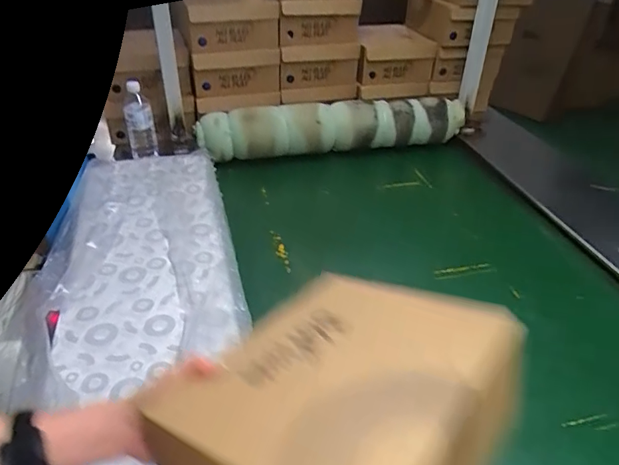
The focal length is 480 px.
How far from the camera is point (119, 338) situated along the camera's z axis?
0.754m

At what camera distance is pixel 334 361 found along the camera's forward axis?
18.89 inches

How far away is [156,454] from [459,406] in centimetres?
26.7

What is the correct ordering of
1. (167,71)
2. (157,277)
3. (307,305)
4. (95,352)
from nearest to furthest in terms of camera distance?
(307,305), (95,352), (157,277), (167,71)

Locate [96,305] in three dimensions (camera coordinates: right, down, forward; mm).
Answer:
(-361, 123, 821)

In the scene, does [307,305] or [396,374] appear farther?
[307,305]

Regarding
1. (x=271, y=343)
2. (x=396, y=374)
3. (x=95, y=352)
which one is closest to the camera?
(x=396, y=374)

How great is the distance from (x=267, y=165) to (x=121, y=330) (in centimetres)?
73.4

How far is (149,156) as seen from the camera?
1324mm

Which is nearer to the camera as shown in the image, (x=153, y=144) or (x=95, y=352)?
(x=95, y=352)

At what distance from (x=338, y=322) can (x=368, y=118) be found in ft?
3.058

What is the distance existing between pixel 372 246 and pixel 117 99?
0.855 m

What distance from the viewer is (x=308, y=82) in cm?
156.9

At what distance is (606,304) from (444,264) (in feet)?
1.073

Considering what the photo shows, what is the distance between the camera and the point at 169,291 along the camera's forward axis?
847 millimetres

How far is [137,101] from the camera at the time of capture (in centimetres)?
122.5

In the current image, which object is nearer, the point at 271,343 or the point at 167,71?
the point at 271,343

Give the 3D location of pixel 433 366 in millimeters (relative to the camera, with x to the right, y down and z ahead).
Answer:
(114, 123, 445)

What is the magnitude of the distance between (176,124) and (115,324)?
0.740 m

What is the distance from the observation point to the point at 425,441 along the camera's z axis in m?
0.414

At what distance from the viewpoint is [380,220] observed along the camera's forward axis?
1.239m

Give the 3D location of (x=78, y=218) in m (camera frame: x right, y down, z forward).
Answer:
(-0.485, -0.029, 1.016)

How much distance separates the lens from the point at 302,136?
52.64 inches
